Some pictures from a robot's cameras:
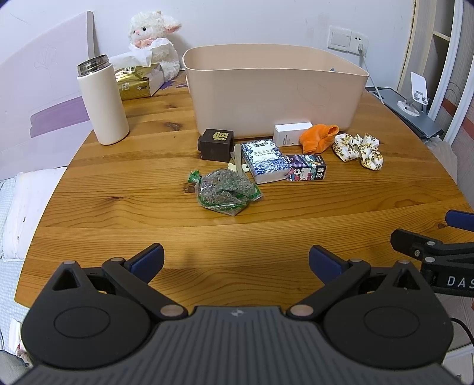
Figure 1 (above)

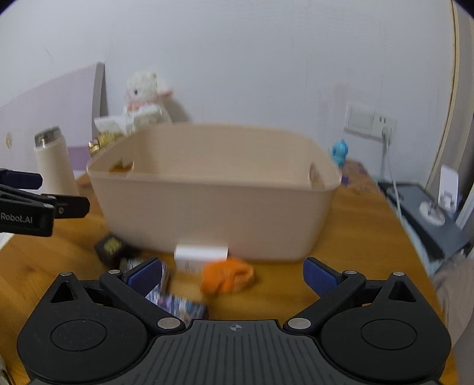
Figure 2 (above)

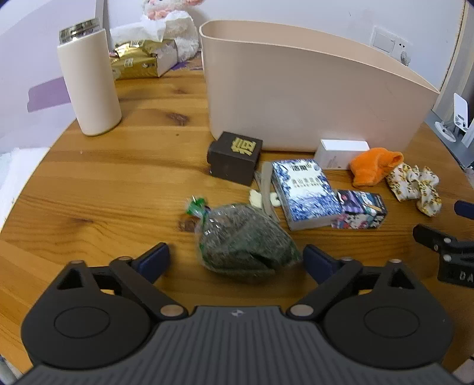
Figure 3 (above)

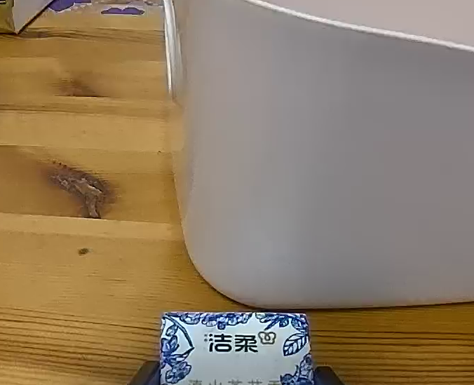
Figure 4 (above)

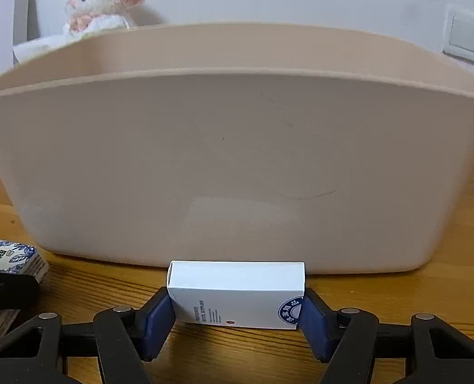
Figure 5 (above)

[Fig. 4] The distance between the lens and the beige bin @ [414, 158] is twelve centimetres.
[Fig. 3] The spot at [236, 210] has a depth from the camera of fifteen centimetres.
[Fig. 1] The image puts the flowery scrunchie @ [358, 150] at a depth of twenty-eight centimetres.
